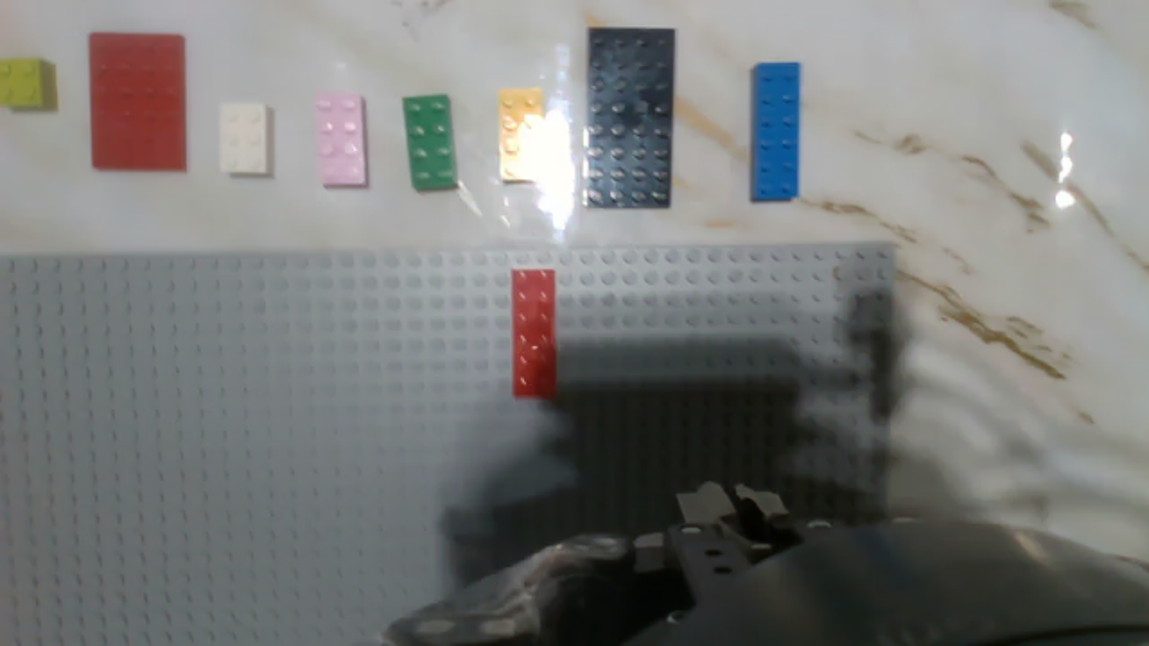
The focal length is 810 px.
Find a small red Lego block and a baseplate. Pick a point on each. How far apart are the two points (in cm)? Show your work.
Small red Lego block: at (532, 280), depth ≈ 31.5 cm
Baseplate: at (280, 460), depth ≈ 32.0 cm
Difference in the image plane ≈ 12.1 cm
Depth difference = 32.0 - 31.5 = 0.5 cm
Total distance = √(difference in the image plane² + depth difference²) = √(12.1² + 0.5²) = 12.1 cm
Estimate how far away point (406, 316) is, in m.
0.316
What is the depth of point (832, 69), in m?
0.312
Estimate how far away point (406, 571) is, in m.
0.325
